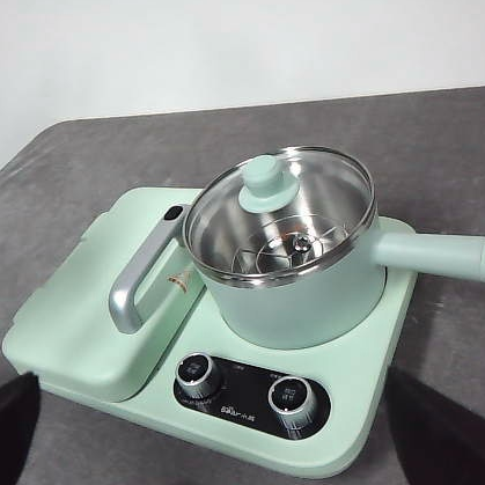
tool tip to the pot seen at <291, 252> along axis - 29.2 cm.
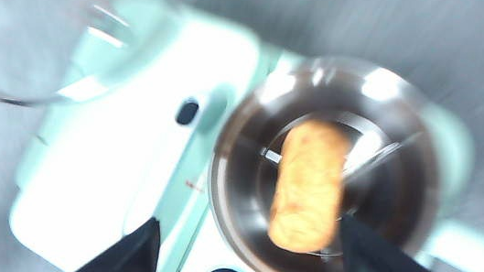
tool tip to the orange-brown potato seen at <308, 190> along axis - 13.2 cm.
